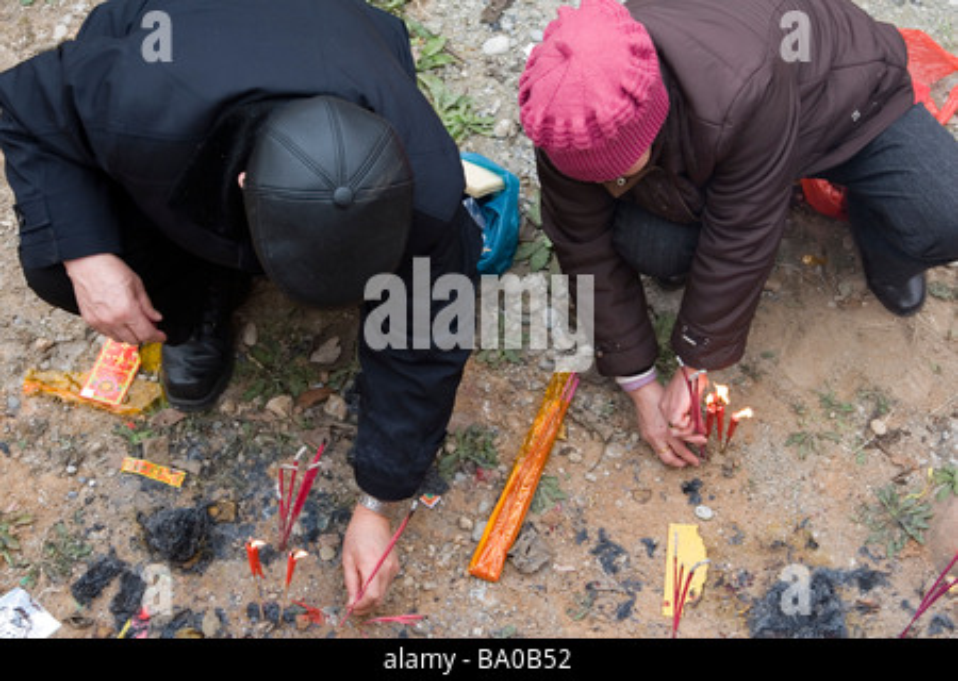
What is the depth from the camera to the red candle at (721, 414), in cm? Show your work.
Opposite edges: (721, 384), (722, 443)
Actual size parallel to the image plane ~ 15.3 cm
Size in pixels = sqrt((722 - 721)**2 + (443 - 384)**2) = 59 px
Focal length ~ 970 px
Depth = focal length * actual size / size in pixels = 970 * 15.3 / 59 = 251.5 cm
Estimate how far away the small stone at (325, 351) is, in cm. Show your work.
Opposite edges: (311, 362), (338, 336)
Actual size parallel to the image plane ~ 10.9 cm
Size in pixels = sqrt((338 - 311)**2 + (362 - 336)**2) = 37 px
Depth = focal length * actual size / size in pixels = 970 * 10.9 / 37 = 285.8 cm
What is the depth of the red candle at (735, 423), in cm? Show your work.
Opposite edges: (752, 410), (722, 444)
Actual size parallel to the image plane ~ 11.8 cm
Size in pixels = sqrt((752 - 722)**2 + (444 - 410)**2) = 45 px
Depth = focal length * actual size / size in pixels = 970 * 11.8 / 45 = 254.4 cm
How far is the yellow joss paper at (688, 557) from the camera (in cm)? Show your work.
Opposite edges: (679, 523), (671, 616)
Actual size parallel to the image plane ~ 23.9 cm
Size in pixels = sqrt((679 - 671)**2 + (616 - 523)**2) = 93 px
Depth = focal length * actual size / size in pixels = 970 * 23.9 / 93 = 249.3 cm
